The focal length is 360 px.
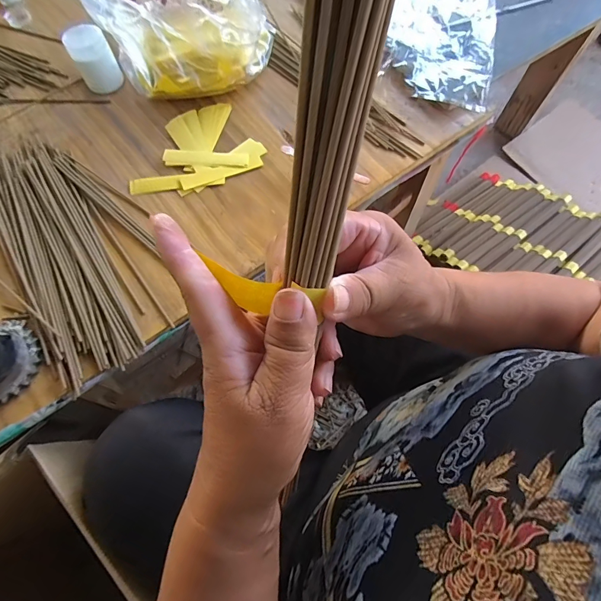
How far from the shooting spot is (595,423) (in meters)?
0.154

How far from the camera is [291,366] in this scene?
0.155m

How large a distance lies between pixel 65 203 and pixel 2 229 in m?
0.080

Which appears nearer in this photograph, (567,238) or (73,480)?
(73,480)

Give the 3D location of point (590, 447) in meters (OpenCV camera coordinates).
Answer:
(0.119, 0.060, 0.148)

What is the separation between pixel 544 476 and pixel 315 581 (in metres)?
0.131

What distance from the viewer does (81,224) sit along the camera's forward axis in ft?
1.476

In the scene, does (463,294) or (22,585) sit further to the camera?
(22,585)

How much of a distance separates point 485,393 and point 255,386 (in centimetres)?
14.4

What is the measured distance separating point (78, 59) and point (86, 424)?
0.513 m

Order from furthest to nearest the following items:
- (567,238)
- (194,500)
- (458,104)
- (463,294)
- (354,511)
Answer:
(567,238), (458,104), (463,294), (354,511), (194,500)

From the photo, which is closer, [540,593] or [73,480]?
[540,593]

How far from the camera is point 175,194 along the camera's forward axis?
47.4cm

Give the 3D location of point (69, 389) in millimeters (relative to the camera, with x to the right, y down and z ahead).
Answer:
(-242, 93, 376)

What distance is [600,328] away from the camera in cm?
24.8

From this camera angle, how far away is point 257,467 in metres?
0.155

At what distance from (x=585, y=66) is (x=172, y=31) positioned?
1.272 metres

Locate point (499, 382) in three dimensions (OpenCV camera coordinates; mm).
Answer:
(121, 50, 219)

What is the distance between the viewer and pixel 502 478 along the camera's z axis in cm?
16.1

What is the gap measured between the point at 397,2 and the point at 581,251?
581 millimetres

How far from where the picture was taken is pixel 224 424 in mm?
154

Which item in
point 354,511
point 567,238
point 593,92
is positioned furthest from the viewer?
point 593,92

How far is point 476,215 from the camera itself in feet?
2.790
